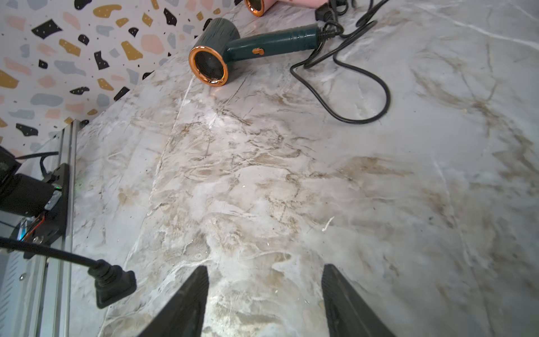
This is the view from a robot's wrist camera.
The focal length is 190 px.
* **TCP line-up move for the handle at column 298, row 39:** 0.051 m right and 0.125 m up
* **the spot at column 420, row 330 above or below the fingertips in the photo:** below
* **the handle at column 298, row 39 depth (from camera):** 0.308 m
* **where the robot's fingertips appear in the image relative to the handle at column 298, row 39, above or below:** below
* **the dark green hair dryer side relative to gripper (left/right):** left
